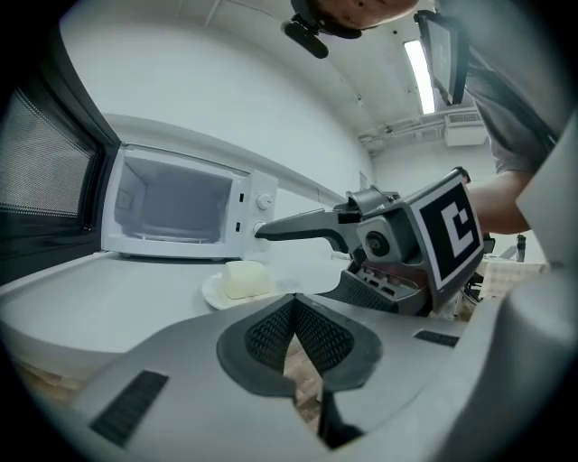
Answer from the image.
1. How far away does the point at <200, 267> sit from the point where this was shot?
I'd say 28.0 centimeters.
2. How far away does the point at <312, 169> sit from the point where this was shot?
I'd say 142.7 centimeters.
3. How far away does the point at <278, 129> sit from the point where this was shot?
I'd say 110.9 centimeters.
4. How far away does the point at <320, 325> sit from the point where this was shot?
I'd say 7.3 centimeters.
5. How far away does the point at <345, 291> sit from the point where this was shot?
I'd say 12.7 centimeters.
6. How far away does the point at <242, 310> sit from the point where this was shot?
I'd say 7.8 centimeters.
